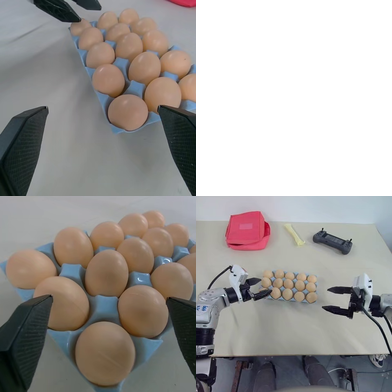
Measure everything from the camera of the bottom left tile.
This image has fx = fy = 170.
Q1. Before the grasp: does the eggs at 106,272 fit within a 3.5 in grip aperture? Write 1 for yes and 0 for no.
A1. 1

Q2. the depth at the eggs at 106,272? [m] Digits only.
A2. 0.136

